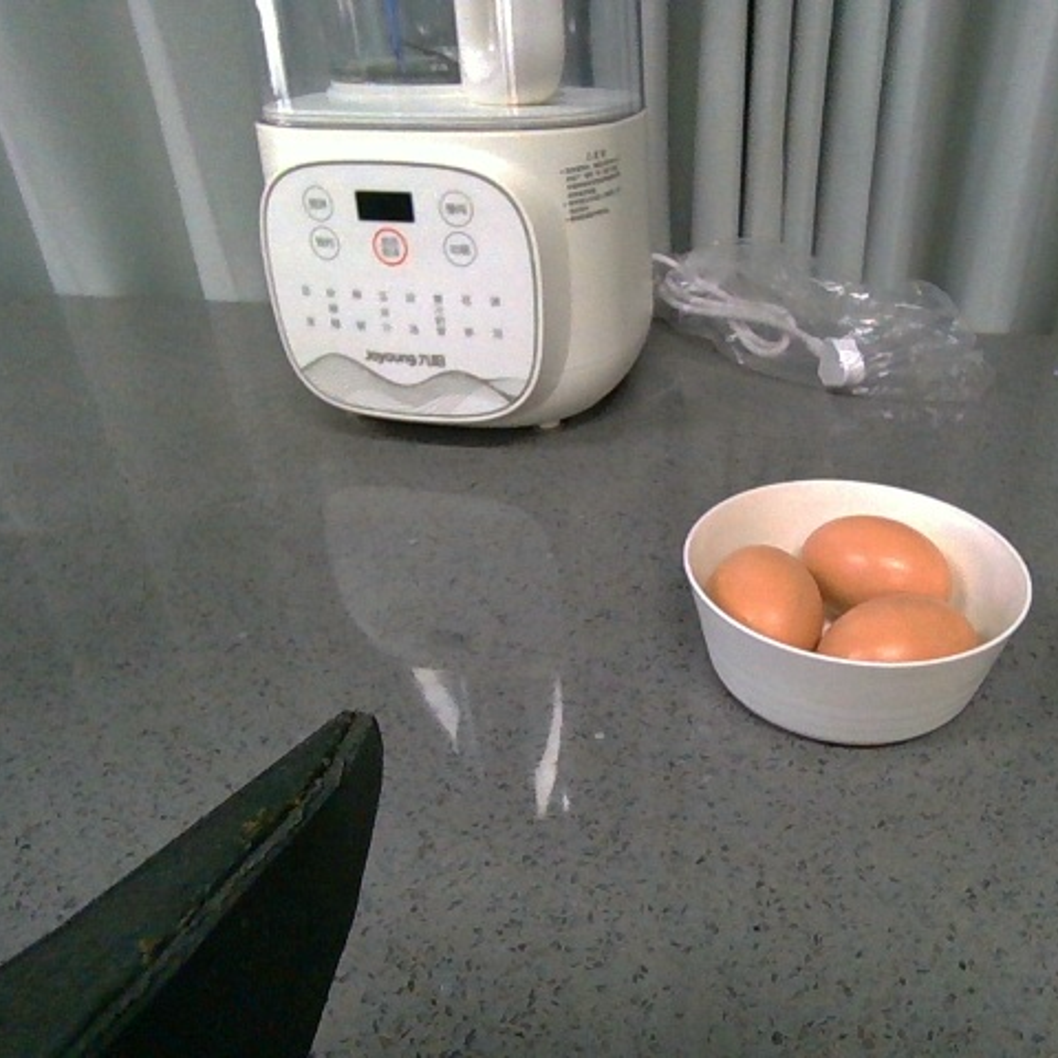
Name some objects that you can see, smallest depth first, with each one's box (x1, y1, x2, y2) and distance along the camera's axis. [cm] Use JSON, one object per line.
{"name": "white bowl", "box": [683, 481, 1032, 745], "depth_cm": 27.4}
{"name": "brown egg", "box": [818, 593, 979, 663], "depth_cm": 27.7}
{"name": "brown egg", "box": [705, 544, 824, 650], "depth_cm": 30.1}
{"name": "brown egg", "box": [800, 516, 952, 611], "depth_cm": 32.2}
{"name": "white blender", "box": [256, 0, 652, 425], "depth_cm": 41.7}
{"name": "clear plastic bag", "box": [655, 240, 994, 401], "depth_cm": 62.9}
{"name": "white power cord", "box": [652, 253, 829, 359], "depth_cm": 66.8}

